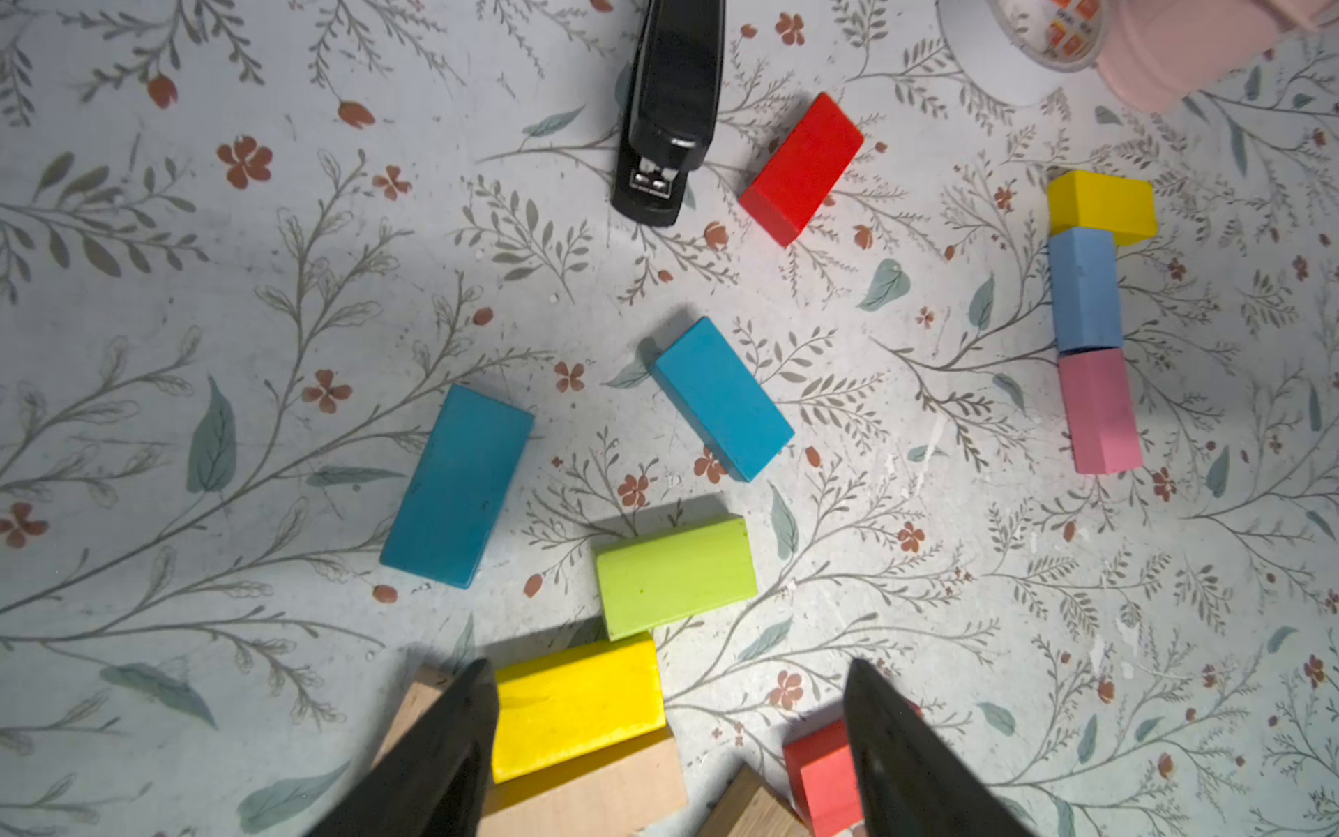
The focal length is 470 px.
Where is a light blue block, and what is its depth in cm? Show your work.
Position in the image: (476, 443)
Endpoints: (415, 472), (501, 507)
Apparent span = √((501 − 415)² + (507 − 472)²) = 93 px
True span ≈ 3.0 cm
Depth = focal length × true span ÷ apparent span = 470 × 3.0 ÷ 93 = 15.2 cm
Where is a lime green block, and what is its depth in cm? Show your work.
Position in the image: (676, 573)
Endpoints: (601, 595), (751, 557)
Apparent span = √((751 − 601)² + (595 − 557)²) = 155 px
True span ≈ 5.9 cm
Depth = focal length × true span ÷ apparent span = 470 × 5.9 ÷ 155 = 17.9 cm
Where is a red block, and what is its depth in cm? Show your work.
Position in the image: (806, 167)
Endpoints: (762, 226), (846, 116)
Apparent span = √((846 − 762)² + (226 − 116)²) = 138 px
True span ≈ 6.2 cm
Depth = focal length × true span ÷ apparent span = 470 × 6.2 ÷ 138 = 21.1 cm
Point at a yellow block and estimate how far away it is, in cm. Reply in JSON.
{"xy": [583, 699], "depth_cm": 16.3}
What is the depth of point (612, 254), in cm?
19.5
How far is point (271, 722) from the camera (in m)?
0.151
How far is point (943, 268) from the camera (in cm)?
24.1
